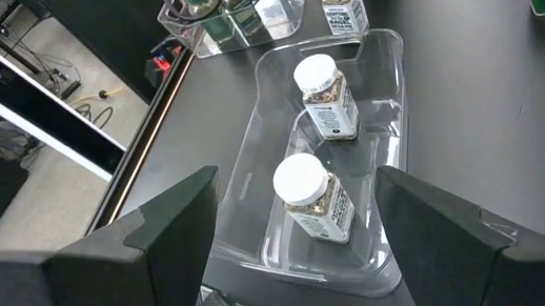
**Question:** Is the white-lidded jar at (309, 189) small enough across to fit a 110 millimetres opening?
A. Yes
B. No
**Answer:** A. Yes

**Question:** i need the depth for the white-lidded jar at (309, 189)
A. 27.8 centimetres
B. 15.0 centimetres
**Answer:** A. 27.8 centimetres

